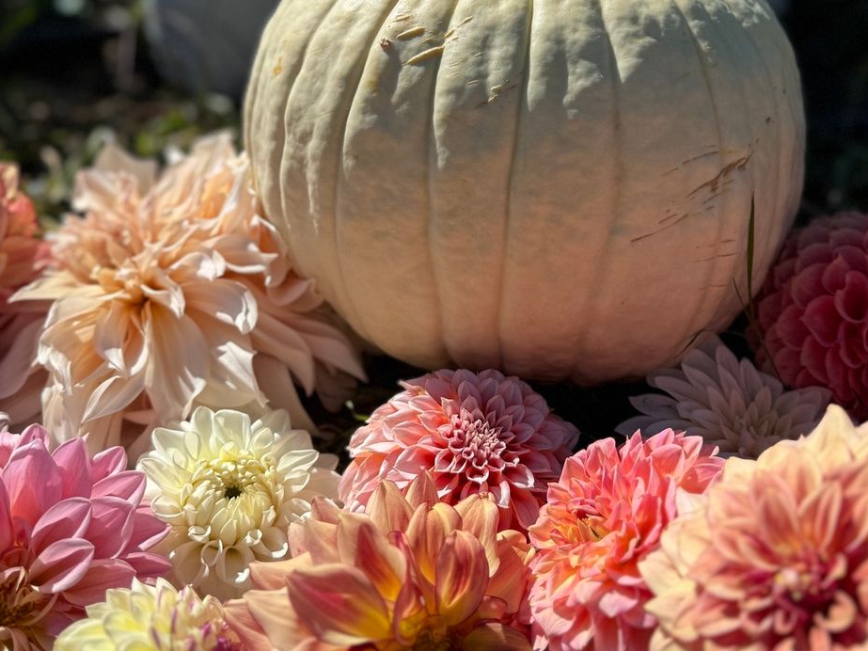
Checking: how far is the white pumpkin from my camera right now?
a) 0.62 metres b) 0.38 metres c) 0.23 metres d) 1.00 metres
d
